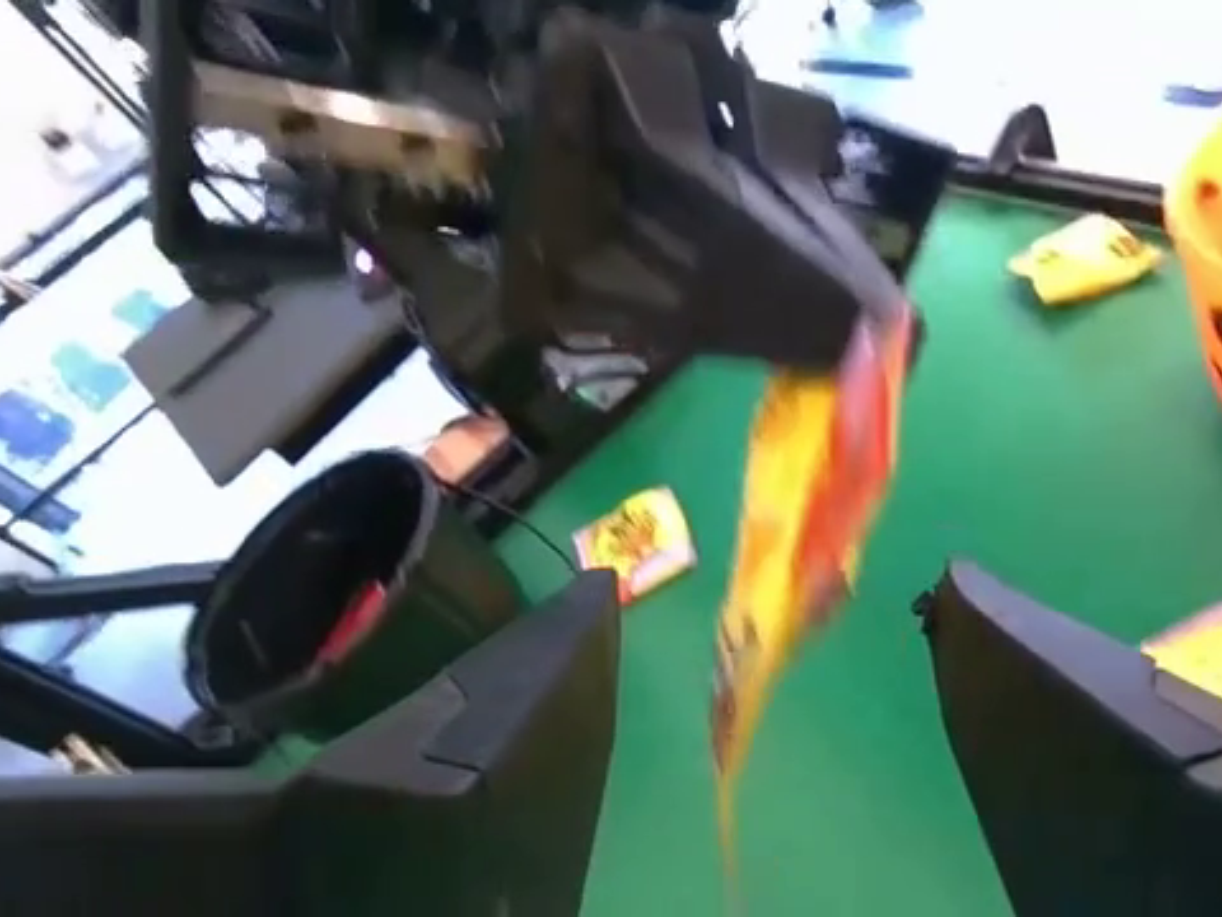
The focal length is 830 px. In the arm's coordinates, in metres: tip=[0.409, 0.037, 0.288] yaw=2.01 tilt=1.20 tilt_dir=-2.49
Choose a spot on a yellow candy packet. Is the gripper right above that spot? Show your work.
Yellow candy packet: pixel (1210, 648)
Spot straight below the gripper: below the image
Gap right in the image ≈ 0.082 m
Gap up in the image ≈ 0.125 m
Image right, in the arm's axes = (cos(yaw), sin(yaw)) = (cos(2.01), sin(2.01)) = (-0.425, 0.905)
Image up, in the arm's axes = (-sin(yaw), cos(yaw)) = (-0.905, -0.425)
Move = gap right × image right + gap up × image up = 0.082 × (-0.425, 0.905) + 0.125 × (-0.905, -0.425) = (-0.148, 0.021) m
Goal = tip + move = (0.409, 0.037) + (-0.148, 0.021) = (0.261, 0.058) m
Length of the move = √((-0.148)² + 0.021²) = 0.149 m
Lined up (within 0.02 m)? 0.149 ≥ 0.02, so no
